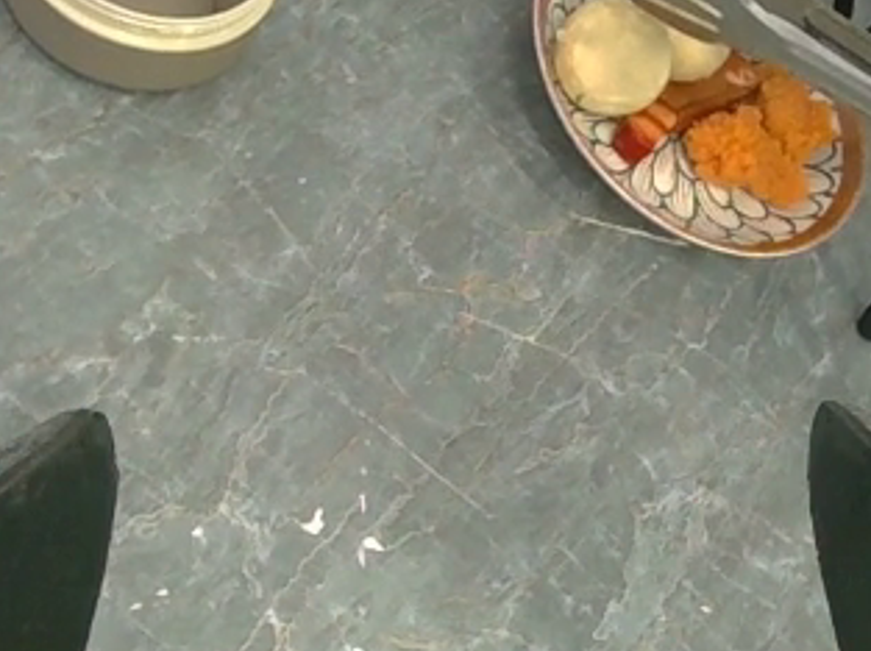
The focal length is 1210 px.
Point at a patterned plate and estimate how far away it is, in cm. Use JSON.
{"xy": [702, 212], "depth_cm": 62.1}
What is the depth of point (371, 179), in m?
0.56
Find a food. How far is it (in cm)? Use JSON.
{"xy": [613, 57], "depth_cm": 59.0}
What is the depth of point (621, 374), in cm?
57.0
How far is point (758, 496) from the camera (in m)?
0.57
